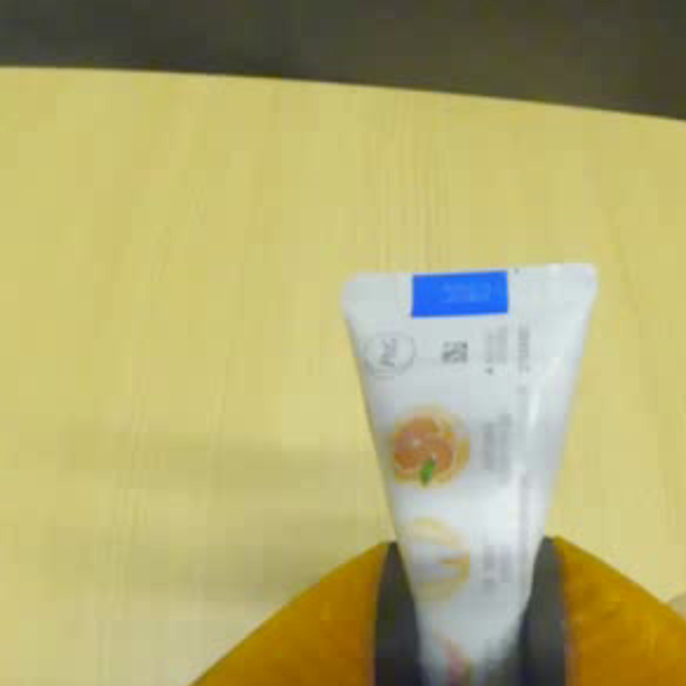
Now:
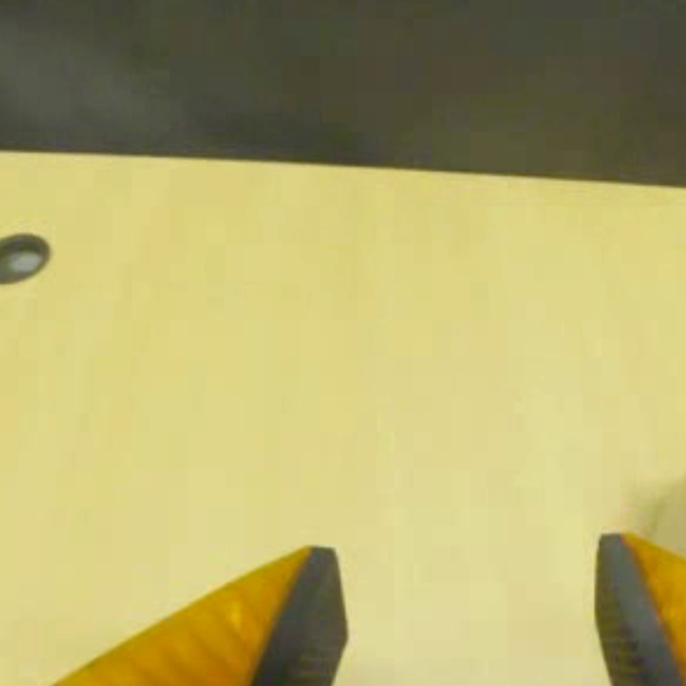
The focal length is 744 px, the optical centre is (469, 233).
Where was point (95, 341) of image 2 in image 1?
out of view
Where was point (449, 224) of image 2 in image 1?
[241, 156]
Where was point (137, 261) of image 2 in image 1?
out of view
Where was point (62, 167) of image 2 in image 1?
out of view
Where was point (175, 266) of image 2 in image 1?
out of view
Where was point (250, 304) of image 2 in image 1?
out of view
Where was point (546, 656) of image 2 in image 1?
out of view
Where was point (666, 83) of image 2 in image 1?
out of view
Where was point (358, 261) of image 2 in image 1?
[119, 205]
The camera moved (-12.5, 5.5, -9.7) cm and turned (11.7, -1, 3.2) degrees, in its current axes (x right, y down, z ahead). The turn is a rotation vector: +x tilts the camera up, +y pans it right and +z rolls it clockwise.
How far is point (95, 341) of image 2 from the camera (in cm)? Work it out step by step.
Match in image 1: out of view, so can't triangulate
Depth by eye ≈ 40.0 cm
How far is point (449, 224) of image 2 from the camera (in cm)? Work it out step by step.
Match in image 1: (241, 156)
Lens distortion: too large to triangulate
Depth by eye ≈ 56.2 cm
